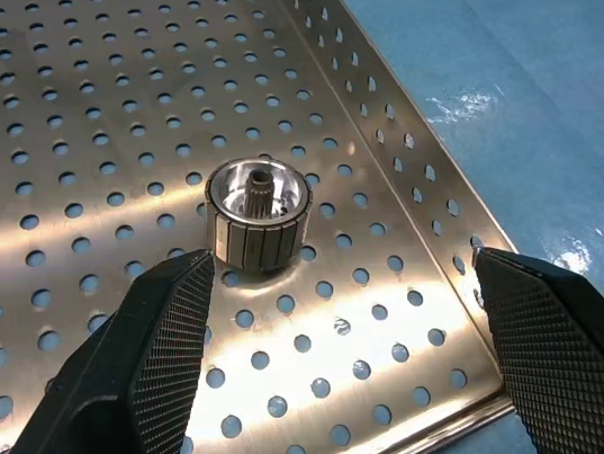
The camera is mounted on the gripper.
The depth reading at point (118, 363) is 6.2 cm.
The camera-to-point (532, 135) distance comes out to 24.1 cm.
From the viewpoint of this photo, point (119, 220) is 17.9 cm away.
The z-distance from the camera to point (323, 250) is 18.4 cm.
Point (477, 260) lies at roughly 10.3 cm from the camera.
